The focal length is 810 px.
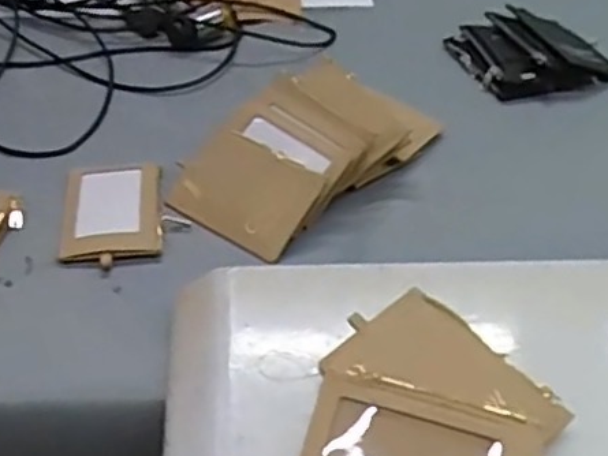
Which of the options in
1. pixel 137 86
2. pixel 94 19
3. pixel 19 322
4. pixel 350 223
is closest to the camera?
pixel 19 322

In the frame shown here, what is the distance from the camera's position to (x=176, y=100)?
0.760m

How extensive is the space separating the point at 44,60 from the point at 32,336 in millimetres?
355

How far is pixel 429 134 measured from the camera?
2.297ft

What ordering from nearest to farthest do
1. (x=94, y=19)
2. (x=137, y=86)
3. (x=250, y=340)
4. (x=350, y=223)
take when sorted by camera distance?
(x=250, y=340) → (x=350, y=223) → (x=137, y=86) → (x=94, y=19)

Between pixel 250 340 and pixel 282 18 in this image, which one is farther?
pixel 282 18

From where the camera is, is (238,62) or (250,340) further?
(238,62)

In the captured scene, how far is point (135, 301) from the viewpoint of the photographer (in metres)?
0.550

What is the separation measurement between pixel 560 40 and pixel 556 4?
6.7cm

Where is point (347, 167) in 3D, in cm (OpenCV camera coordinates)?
(3.1, -4.5, 61.3)

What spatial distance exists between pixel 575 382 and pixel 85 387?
0.290 m

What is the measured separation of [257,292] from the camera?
19.90 inches

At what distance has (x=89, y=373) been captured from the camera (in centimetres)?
50.5

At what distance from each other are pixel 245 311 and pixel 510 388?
0.159m

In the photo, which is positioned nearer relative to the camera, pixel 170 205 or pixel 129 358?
pixel 129 358

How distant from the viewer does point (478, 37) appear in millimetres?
819

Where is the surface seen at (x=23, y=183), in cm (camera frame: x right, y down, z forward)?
(-23.1, -3.7, 65.2)

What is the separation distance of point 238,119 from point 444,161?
17.4cm

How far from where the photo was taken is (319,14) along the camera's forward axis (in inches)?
34.17

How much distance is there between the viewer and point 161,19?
83.4 centimetres

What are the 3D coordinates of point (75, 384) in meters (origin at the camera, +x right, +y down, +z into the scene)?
(-0.144, 0.099, 0.499)

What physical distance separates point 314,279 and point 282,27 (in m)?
0.402

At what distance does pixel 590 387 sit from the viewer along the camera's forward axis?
18.38 inches
